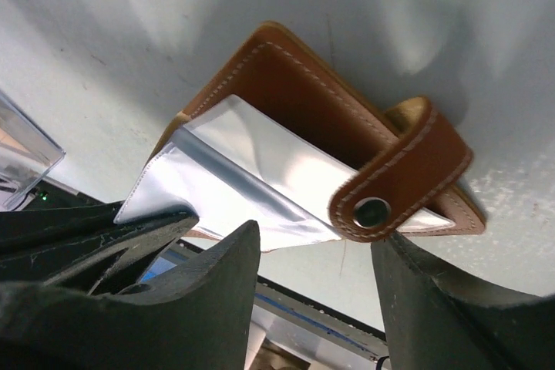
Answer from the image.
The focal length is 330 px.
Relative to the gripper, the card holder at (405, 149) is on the right.
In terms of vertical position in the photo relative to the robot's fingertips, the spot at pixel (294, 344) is further down.
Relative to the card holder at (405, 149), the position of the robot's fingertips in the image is lower.
